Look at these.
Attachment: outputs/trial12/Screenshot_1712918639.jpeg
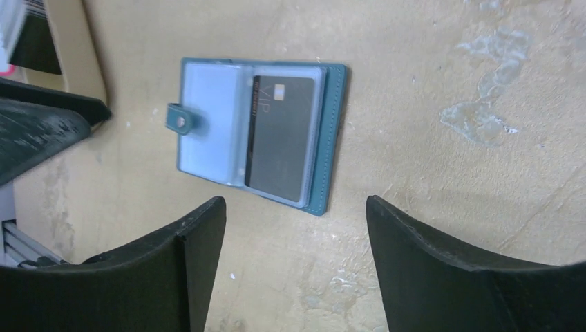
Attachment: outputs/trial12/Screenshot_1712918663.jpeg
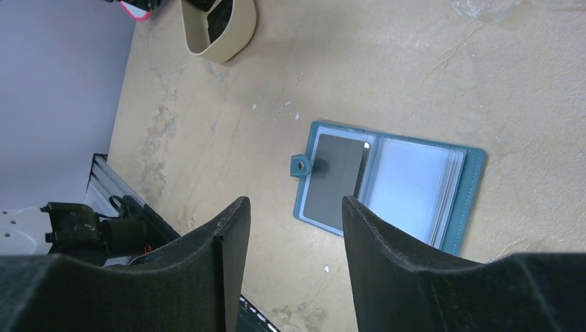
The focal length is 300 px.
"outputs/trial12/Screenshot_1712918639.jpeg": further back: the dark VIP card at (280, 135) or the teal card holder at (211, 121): teal card holder
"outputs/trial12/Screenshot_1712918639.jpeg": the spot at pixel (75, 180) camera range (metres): 0.426
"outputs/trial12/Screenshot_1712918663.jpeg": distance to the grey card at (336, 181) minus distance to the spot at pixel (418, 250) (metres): 0.210
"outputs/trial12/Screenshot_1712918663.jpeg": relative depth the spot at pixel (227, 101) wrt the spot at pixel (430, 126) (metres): 0.161
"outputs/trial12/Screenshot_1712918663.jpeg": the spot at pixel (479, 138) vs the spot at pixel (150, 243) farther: spot at pixel (150, 243)
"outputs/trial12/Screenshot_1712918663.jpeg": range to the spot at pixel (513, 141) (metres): 0.212
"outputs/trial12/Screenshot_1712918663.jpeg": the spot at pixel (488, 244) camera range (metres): 0.219
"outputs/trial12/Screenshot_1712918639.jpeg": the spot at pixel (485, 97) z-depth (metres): 0.157
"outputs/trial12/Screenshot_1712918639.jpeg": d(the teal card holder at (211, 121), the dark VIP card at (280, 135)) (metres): 0.071
